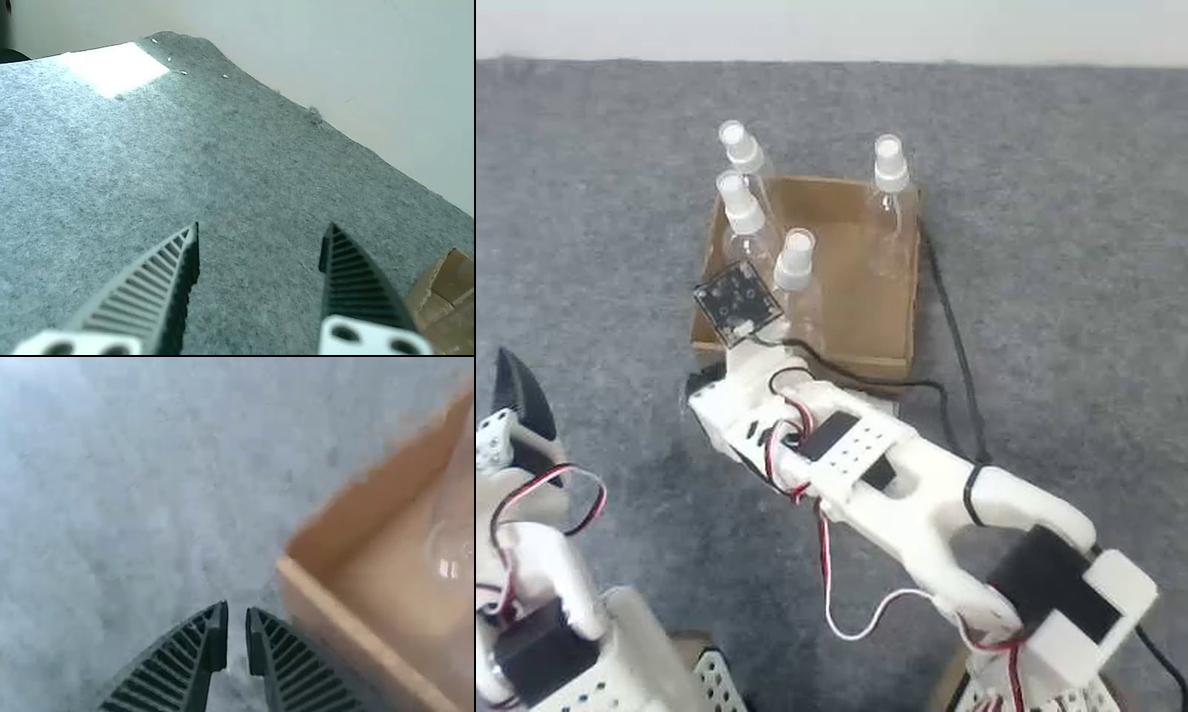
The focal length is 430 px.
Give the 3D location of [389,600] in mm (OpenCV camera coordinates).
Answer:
(67, 29, 183)

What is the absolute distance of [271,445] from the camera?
0.232 metres

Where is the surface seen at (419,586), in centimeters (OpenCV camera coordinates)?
(8.1, 2.3, 18.3)

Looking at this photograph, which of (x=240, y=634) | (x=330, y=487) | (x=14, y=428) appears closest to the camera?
(x=240, y=634)

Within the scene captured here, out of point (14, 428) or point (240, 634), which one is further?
point (14, 428)

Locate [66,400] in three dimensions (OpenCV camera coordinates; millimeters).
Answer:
(-105, -83, 278)

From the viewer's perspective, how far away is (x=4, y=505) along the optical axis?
241 mm

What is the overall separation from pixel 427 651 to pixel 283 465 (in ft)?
0.374

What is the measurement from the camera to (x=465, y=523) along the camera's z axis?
0.191 m

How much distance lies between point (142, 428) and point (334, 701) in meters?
0.204

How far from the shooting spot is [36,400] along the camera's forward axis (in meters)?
0.282

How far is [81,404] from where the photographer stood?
273 mm

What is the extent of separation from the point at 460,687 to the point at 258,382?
0.637 ft

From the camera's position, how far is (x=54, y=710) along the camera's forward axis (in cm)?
17.8

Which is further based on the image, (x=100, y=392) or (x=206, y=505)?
(x=100, y=392)

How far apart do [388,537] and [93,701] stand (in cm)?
15.2

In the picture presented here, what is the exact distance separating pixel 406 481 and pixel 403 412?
6.1 cm

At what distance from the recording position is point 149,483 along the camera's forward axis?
0.761ft

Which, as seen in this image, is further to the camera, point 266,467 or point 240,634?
point 266,467

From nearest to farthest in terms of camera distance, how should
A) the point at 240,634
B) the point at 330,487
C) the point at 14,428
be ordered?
the point at 240,634 → the point at 330,487 → the point at 14,428

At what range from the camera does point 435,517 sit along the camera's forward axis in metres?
0.197

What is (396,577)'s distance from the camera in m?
0.187

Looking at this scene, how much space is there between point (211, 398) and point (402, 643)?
0.569 feet
